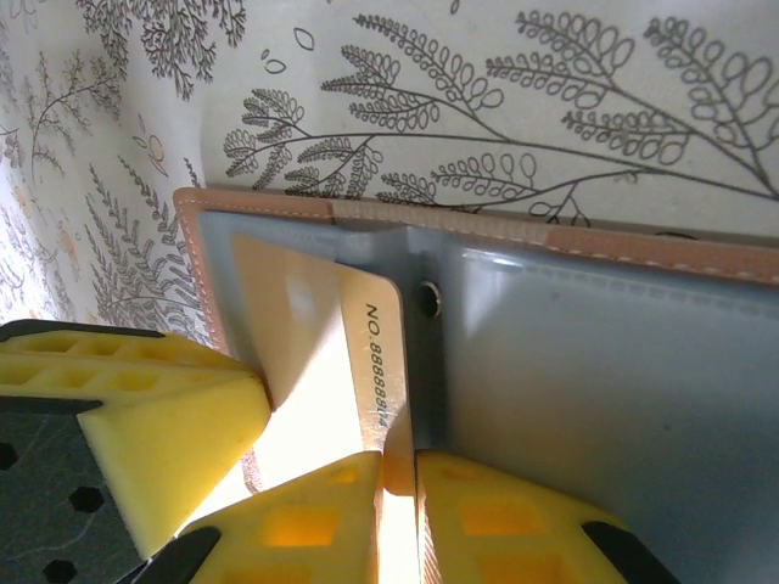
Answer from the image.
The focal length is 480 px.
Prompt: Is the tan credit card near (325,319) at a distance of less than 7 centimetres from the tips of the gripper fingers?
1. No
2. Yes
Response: 2. Yes

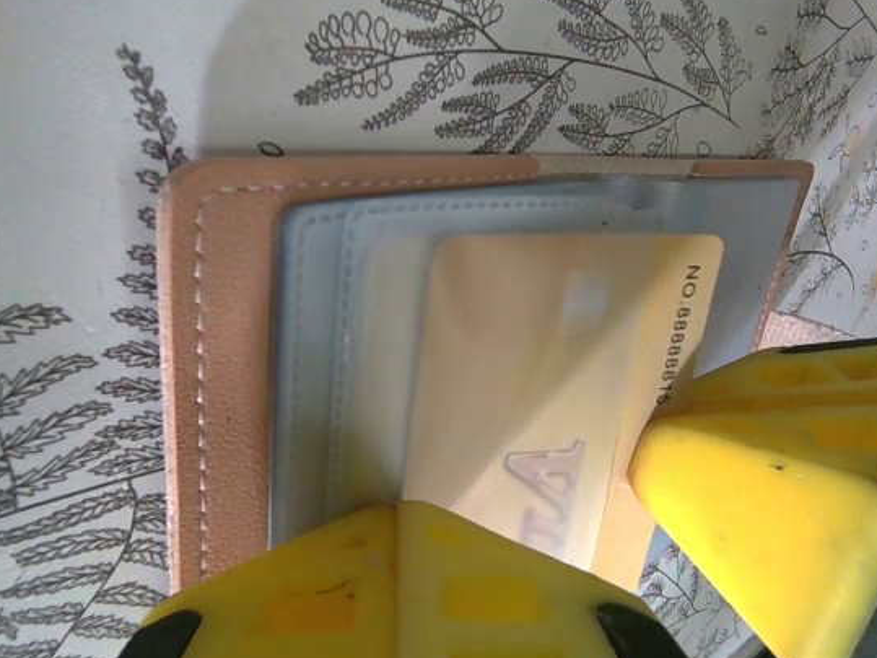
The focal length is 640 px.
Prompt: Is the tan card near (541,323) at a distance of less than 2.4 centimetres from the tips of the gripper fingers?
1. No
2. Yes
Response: 1. No

